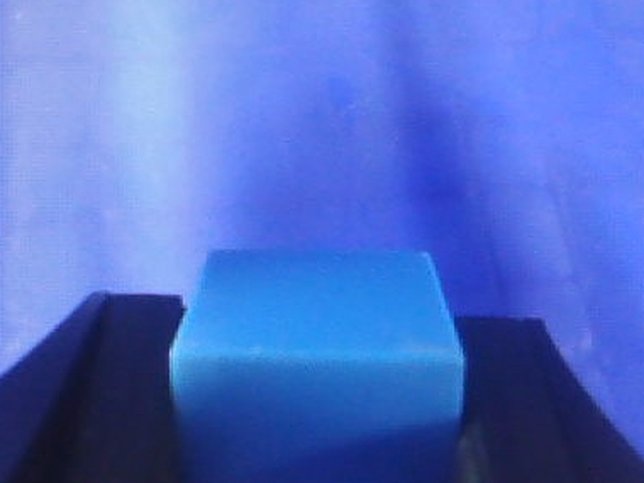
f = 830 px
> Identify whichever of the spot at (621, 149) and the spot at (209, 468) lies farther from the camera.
The spot at (621, 149).
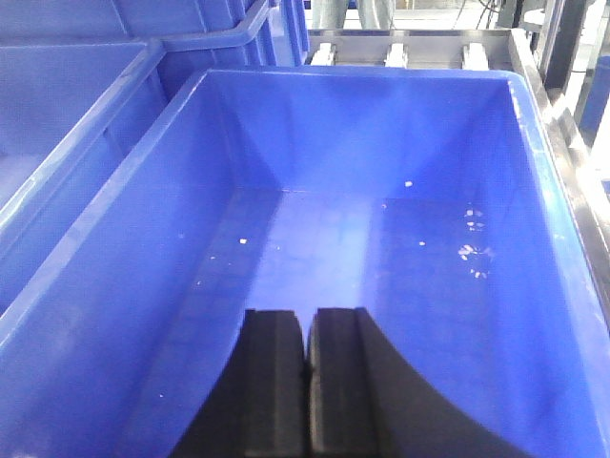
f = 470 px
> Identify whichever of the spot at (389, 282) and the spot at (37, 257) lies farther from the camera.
The spot at (389, 282).
